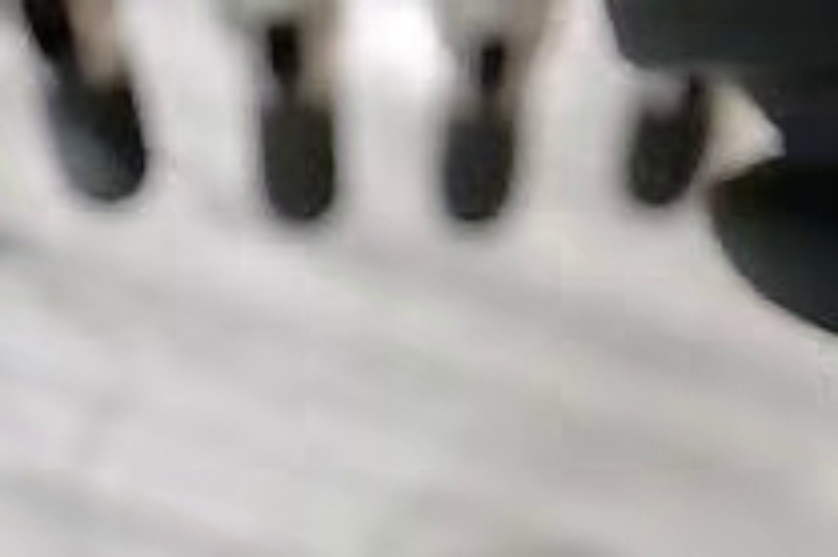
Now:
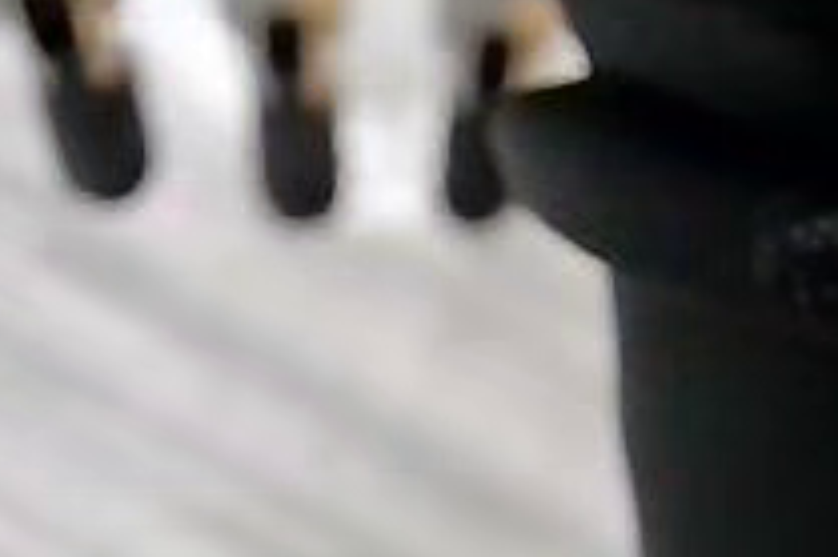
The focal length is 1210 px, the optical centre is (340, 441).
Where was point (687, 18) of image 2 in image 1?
on the gripper
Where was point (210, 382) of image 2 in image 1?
[421, 326]
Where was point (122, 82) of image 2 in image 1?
on the gripper
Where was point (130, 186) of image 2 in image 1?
on the gripper
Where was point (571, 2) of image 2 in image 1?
on the gripper
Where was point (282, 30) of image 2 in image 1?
on the gripper
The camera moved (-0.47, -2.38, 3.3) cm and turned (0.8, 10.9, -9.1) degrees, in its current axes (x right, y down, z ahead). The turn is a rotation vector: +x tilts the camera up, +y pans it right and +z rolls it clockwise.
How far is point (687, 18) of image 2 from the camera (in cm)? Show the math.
Match in image 1: it moves with the camera, so can't triangulate
Estimated depth ≈ 6.6 cm
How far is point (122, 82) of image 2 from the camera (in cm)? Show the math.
Match in image 1: it moves with the camera, so can't triangulate
Estimated depth ≈ 15.4 cm
